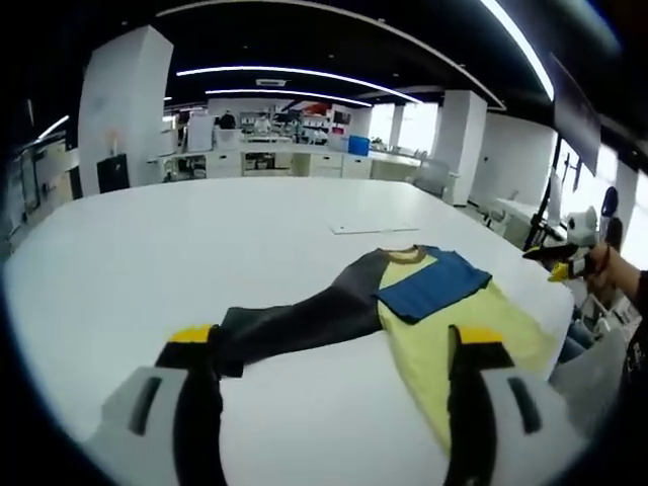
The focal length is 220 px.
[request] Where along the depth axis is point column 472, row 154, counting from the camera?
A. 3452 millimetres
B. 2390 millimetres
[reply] A.
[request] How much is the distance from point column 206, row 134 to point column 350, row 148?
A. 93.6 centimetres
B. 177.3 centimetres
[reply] B.
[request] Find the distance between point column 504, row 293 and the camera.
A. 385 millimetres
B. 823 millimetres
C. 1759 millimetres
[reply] A.
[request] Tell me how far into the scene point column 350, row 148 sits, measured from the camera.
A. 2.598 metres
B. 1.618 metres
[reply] A.
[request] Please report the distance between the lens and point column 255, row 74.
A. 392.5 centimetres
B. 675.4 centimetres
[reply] A.
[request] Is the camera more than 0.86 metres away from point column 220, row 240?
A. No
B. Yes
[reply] A.
